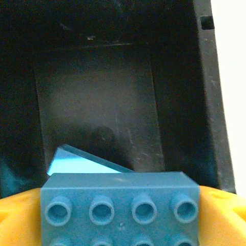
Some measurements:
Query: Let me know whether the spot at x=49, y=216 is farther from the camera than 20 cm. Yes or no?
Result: no
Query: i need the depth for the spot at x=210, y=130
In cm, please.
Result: 10.3 cm
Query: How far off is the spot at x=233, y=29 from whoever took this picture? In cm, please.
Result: 18.6 cm
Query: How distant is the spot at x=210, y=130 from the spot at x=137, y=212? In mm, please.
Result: 56 mm
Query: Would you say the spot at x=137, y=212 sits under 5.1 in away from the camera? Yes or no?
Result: yes
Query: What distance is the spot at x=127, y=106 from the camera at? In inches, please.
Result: 6.7 in
